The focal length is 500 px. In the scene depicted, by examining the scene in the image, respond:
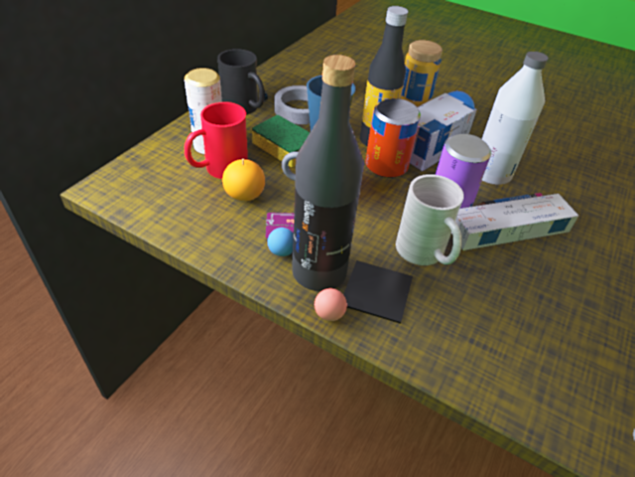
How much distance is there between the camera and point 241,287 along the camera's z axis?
0.66 meters

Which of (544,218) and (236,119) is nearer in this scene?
(544,218)

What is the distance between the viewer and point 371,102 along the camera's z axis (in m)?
0.84

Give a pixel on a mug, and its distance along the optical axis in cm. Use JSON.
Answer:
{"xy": [240, 79], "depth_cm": 89.6}

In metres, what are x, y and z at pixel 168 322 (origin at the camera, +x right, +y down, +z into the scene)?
(-0.454, 0.255, 1.522)

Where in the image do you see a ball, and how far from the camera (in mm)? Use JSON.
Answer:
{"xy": [281, 241], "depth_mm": 675}

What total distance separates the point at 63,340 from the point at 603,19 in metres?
1.75

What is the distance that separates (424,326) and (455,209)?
6.10 inches

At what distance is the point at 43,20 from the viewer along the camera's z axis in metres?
0.80

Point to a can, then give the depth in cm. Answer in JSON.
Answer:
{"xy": [392, 137], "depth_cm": 78.2}

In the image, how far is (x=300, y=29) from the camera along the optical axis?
4.904 ft

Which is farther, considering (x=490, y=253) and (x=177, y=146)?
(x=177, y=146)

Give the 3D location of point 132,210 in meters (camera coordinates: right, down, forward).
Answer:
(-0.277, -0.042, 0.751)

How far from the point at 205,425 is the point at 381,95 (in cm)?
101.3

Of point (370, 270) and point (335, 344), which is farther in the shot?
point (370, 270)

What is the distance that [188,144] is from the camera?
0.75 metres

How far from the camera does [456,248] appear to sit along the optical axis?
0.64 meters

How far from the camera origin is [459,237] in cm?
63.3

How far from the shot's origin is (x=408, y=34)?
1251 millimetres

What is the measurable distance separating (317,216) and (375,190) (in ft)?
0.89
